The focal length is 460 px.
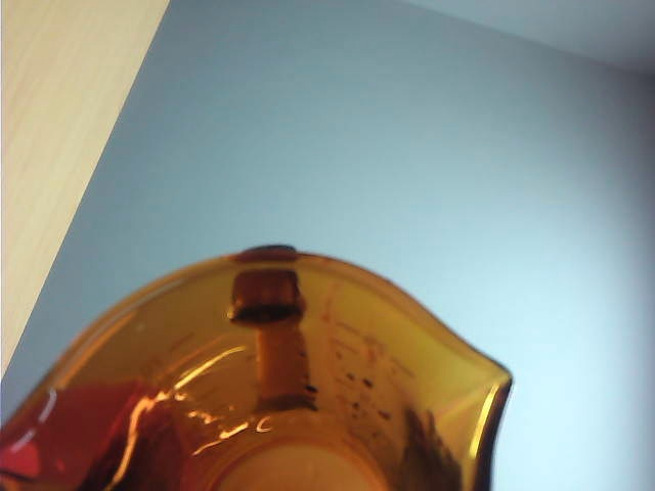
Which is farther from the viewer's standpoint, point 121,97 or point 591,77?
point 591,77

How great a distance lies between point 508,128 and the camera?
2.562 ft

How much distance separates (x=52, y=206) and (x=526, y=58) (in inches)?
30.83

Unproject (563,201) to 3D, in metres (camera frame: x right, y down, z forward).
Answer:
(0.373, -0.070, 0.758)

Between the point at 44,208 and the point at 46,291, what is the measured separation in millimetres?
112

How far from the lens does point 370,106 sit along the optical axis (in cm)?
74.3

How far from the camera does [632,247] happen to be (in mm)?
756

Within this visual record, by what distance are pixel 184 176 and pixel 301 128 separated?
0.19 m

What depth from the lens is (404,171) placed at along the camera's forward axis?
2.367ft

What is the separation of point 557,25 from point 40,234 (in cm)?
86.9

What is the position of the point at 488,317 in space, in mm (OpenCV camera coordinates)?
(226, 107, 678)

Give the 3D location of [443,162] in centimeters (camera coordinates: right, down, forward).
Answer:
(17.5, -13.0, 73.9)

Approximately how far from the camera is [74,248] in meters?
0.59

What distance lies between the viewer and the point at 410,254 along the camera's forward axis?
68.3cm

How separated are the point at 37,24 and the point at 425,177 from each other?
52.1 centimetres

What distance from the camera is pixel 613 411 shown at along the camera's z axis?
26.73 inches

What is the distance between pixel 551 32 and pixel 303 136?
503mm

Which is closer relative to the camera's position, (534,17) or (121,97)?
(121,97)

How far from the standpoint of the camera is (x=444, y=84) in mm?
783

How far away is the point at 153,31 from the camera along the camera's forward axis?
69.5cm
